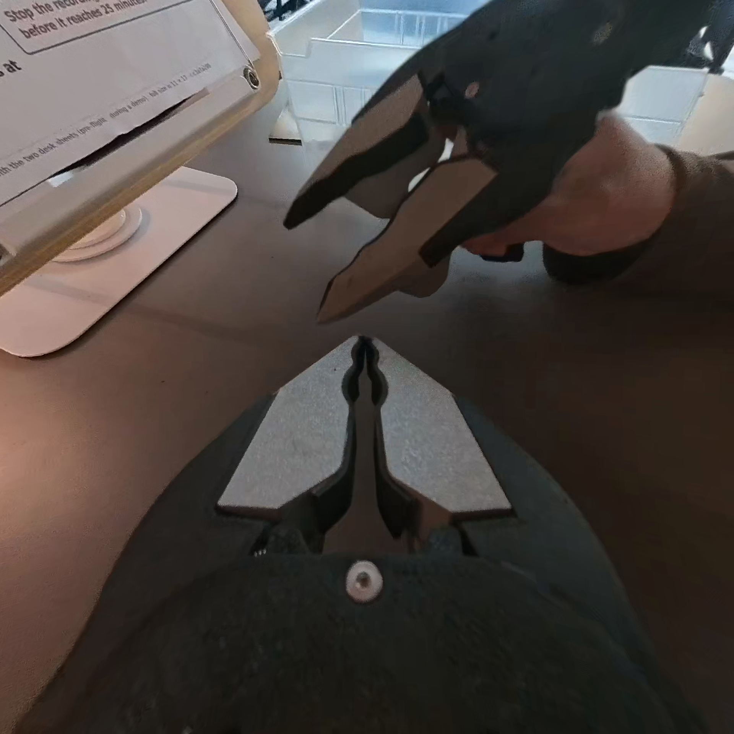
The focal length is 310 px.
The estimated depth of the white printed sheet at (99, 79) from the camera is 15.8 centimeters.
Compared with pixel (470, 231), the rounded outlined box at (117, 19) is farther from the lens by 4.2 centimeters.
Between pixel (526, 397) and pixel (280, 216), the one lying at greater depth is pixel (280, 216).
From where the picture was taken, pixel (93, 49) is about 15.7 centimeters away.
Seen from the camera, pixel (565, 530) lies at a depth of 6.1 centimeters.
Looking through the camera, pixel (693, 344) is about 20.4 centimeters away.
